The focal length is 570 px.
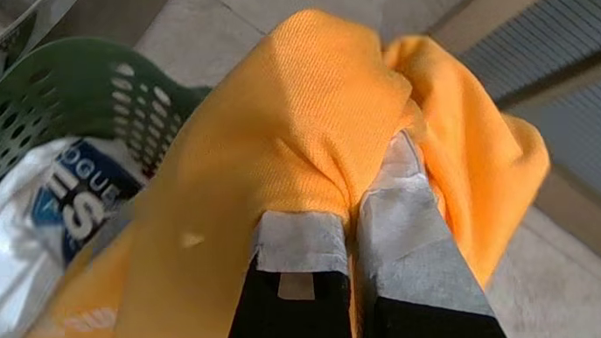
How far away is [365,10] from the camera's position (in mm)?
884

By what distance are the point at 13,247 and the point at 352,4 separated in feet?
1.931

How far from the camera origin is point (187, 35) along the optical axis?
0.801 metres

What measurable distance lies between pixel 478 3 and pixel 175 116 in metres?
0.312

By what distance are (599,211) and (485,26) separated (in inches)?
13.65

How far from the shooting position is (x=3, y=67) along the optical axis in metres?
0.410

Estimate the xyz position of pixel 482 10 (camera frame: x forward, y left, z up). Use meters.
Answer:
(0.558, -0.180, 0.158)

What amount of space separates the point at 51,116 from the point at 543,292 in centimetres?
71.8

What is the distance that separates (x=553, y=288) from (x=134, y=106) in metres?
0.670

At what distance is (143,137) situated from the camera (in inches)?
23.05

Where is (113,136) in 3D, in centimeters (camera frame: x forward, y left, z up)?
(61.5, 20.5, 3.7)

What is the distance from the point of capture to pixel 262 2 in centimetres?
84.2

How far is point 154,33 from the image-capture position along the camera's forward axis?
2.580 ft

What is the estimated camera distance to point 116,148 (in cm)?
62.4

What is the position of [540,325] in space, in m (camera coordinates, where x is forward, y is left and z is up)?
(0.843, -0.349, -0.227)

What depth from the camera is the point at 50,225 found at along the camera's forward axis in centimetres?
58.0

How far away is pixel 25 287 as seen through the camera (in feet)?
1.903
